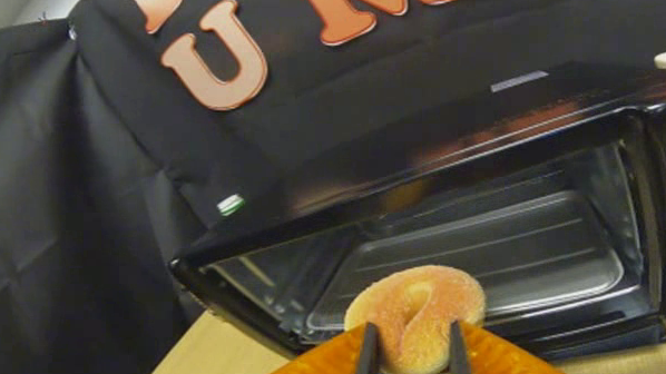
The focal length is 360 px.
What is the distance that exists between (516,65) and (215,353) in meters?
0.822

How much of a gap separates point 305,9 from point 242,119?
0.350 meters

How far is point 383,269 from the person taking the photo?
0.360 meters

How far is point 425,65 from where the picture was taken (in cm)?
68.9

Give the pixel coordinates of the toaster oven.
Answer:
(492, 208)

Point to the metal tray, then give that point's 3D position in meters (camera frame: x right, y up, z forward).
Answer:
(492, 254), at (0.134, -0.066, 0.284)

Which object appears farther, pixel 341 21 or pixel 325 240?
pixel 341 21

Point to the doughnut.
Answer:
[415,318]

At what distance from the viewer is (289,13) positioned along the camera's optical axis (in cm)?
73.2

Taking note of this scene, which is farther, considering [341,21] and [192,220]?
[192,220]

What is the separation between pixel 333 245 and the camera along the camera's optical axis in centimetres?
41.2

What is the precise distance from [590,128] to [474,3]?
2.022ft

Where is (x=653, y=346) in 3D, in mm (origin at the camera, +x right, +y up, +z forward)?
(222, -135, 161)

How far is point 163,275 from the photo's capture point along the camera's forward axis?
1023 mm

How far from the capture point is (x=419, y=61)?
691 mm

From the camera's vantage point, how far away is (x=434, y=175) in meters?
0.168

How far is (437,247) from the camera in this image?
13.68 inches

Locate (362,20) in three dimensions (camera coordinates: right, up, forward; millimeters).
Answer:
(44, 399, 691)

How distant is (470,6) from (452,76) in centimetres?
17.3
